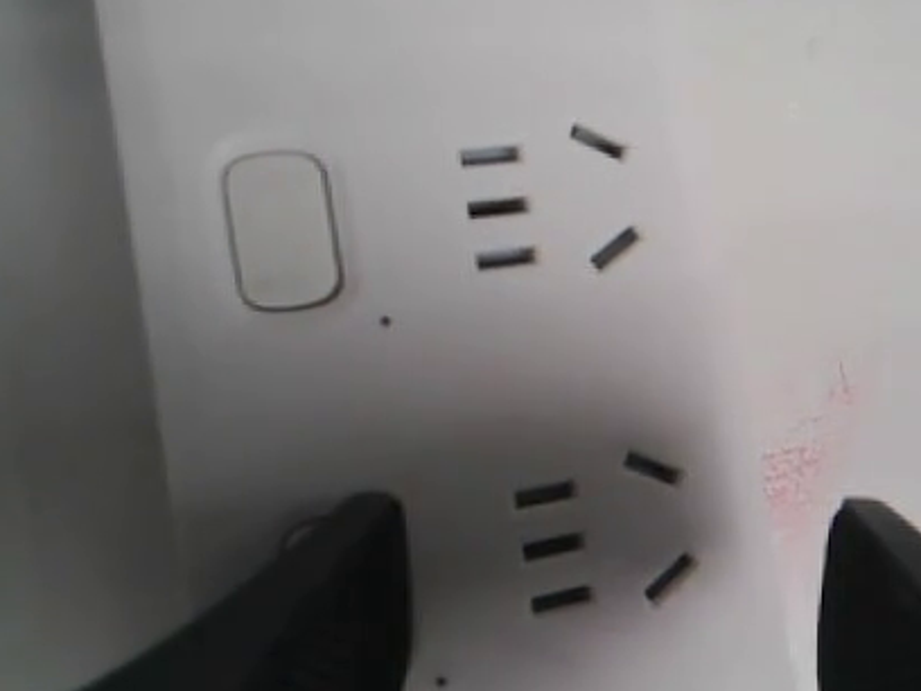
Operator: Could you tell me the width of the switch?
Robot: 1 cm.
